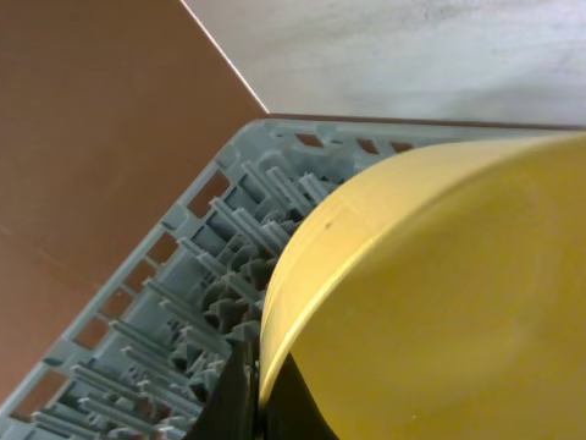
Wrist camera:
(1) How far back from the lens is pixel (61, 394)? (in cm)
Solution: 40.8 cm
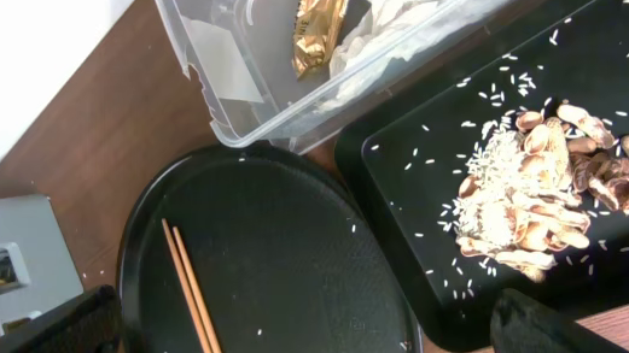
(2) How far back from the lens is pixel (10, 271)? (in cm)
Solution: 48.1 cm
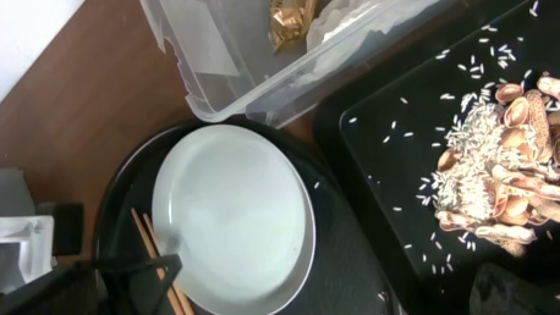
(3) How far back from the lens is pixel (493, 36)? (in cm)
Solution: 28.5 cm
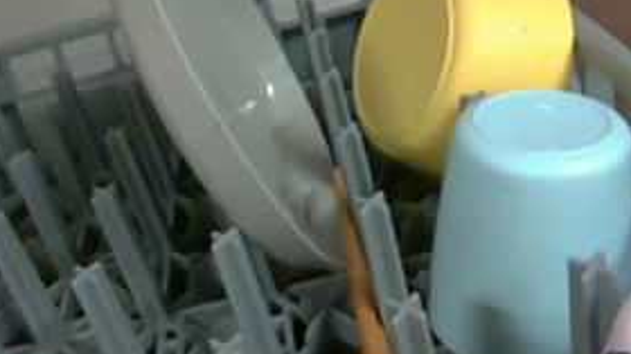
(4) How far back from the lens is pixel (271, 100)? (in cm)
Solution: 40.0 cm
